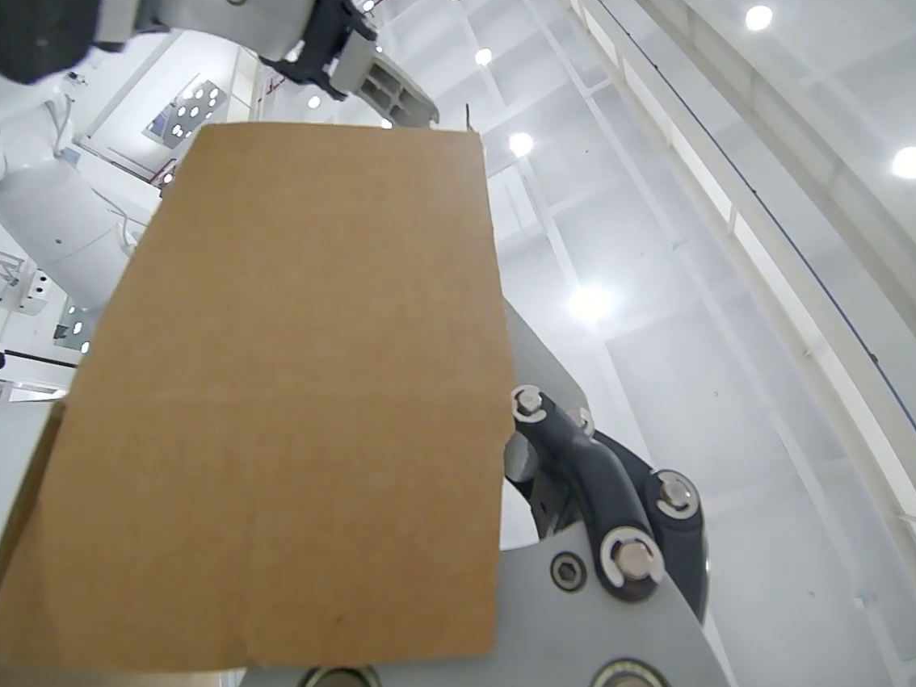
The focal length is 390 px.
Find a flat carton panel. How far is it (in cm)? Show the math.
Pixel: (306, 390)
Edges: (70, 389), (509, 411)
Apparent span = sqrt((509 - 70)^2 + (411 - 389)^2) = 440 px
Actual span: about 7.0 cm
Distance from the camera = focal length * actual span / apparent span = 390 * 7.0 / 440 = 6.2 cm
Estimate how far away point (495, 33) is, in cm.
689.7
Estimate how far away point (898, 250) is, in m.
3.35
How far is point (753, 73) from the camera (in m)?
4.19
